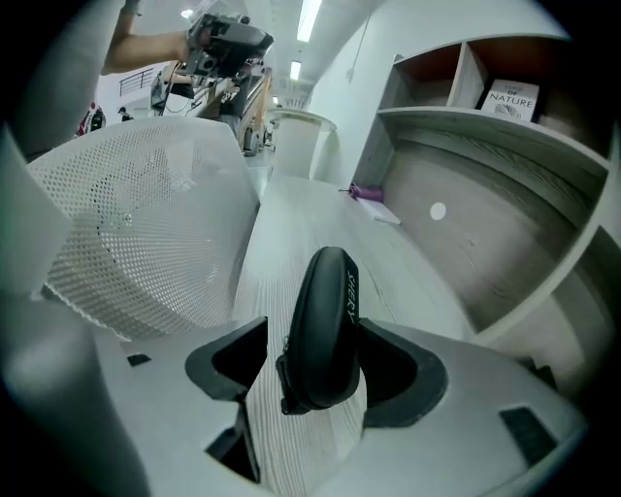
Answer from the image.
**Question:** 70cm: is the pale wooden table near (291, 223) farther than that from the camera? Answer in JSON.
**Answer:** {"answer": false}

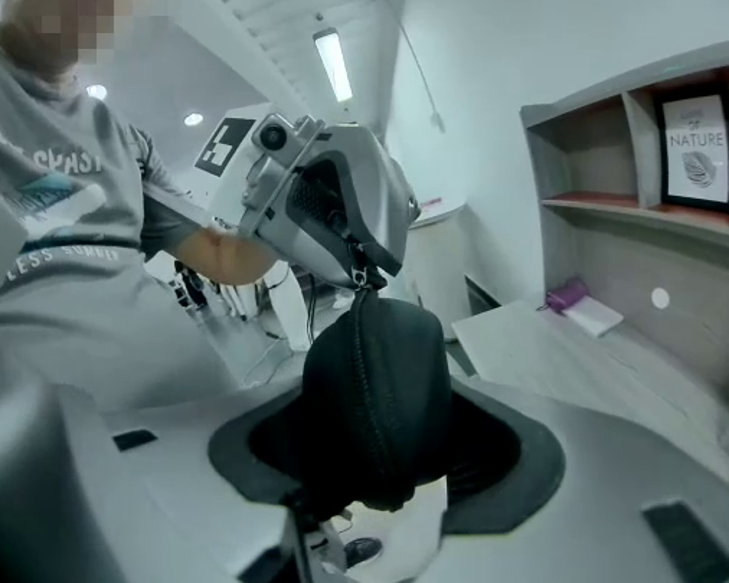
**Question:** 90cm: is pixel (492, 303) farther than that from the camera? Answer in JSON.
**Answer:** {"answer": true}

